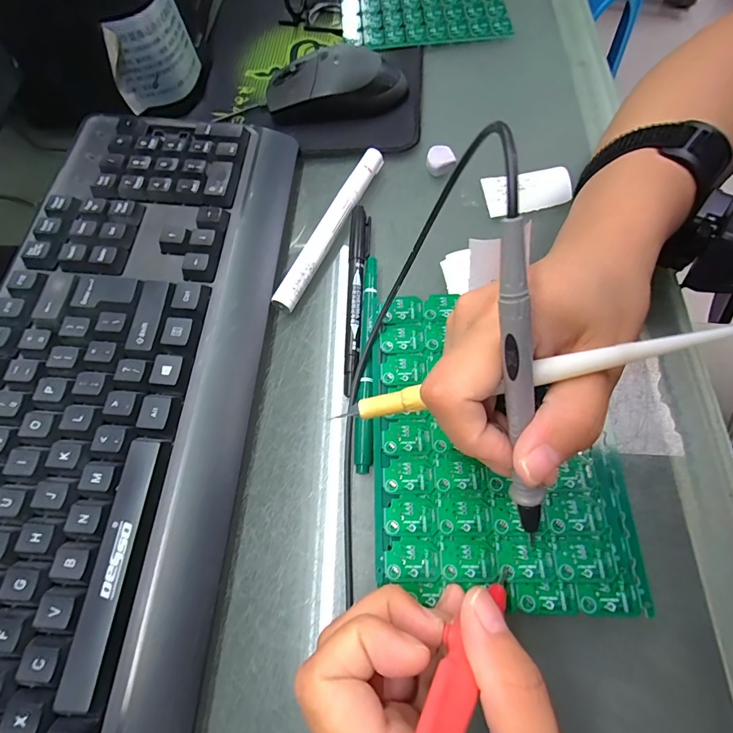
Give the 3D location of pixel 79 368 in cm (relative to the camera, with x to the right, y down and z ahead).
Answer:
(-15.7, 0.1, 22.1)

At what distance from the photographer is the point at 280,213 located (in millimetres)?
291

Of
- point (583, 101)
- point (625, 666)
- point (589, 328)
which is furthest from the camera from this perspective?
point (583, 101)

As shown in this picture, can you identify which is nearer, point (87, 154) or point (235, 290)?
point (235, 290)

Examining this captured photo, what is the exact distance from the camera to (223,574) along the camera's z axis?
20.3 centimetres

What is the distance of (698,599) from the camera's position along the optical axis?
18.8cm

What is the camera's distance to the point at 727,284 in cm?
21.5

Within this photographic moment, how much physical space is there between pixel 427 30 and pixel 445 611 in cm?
46.1

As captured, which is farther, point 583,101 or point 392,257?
point 583,101

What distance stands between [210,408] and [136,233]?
13.5cm

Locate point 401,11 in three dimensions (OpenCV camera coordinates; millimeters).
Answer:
(34, -340, 386)

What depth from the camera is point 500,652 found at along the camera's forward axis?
12.7 cm

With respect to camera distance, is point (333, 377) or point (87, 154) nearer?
point (333, 377)

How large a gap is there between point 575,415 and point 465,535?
3.39 inches

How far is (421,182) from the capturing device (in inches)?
11.98

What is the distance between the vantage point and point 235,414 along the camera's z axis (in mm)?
229

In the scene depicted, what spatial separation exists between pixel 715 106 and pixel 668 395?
0.178 metres

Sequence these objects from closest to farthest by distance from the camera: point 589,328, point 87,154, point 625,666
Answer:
point 589,328
point 625,666
point 87,154

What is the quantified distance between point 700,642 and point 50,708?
11.09 inches

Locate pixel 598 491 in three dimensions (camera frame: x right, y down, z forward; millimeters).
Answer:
(112, 60, 194)

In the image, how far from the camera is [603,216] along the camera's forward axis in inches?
7.64

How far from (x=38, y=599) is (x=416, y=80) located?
0.431 m

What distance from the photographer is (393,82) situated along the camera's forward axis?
12.85 inches
